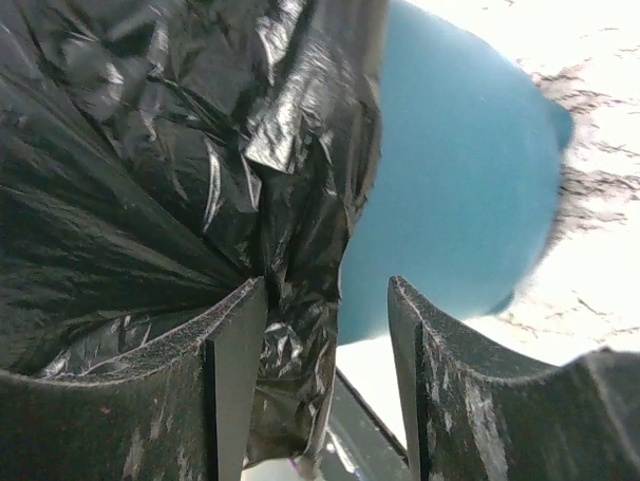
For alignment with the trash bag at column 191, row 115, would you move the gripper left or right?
Left.
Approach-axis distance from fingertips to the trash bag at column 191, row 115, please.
29 millimetres.
